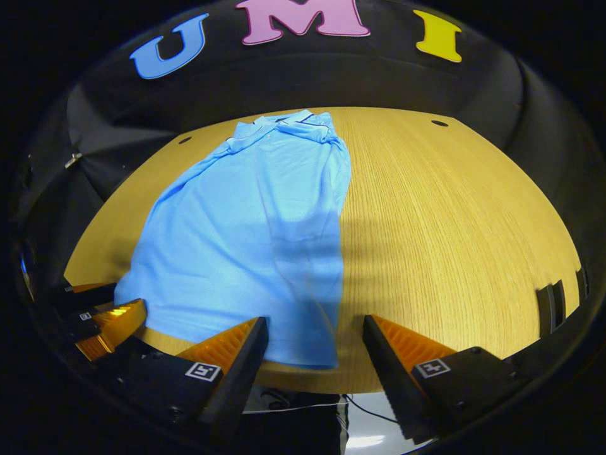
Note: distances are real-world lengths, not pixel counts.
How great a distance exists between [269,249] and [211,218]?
9.8 cm

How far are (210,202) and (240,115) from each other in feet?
1.845

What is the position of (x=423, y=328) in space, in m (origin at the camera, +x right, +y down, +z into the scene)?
(0.093, 0.088, 0.118)

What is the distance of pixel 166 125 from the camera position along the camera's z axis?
23.51 inches

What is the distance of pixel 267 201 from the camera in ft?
0.786

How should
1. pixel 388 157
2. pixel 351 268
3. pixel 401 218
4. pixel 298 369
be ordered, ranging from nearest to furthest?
pixel 298 369, pixel 351 268, pixel 401 218, pixel 388 157

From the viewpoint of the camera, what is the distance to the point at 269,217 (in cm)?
22.1

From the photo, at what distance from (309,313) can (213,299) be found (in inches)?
3.50

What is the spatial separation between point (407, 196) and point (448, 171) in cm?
11.9

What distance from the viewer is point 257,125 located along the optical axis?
467 mm

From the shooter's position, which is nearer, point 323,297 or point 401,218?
point 323,297

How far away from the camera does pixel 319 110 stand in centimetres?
53.1

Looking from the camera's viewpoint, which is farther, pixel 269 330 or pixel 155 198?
pixel 155 198

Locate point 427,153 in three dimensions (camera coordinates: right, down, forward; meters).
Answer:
(0.219, -0.151, 0.289)

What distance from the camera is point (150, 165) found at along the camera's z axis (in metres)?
0.475

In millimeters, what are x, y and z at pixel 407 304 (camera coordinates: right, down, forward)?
(83, 69, 135)

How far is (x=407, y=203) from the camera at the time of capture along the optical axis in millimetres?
211

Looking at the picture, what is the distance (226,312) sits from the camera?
0.152 m

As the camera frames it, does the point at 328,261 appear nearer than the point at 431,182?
Yes

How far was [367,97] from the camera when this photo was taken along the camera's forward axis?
0.503m

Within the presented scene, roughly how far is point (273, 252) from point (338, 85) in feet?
2.009

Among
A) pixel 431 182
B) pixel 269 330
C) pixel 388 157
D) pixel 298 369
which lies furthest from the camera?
pixel 388 157

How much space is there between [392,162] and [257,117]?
52.4 centimetres
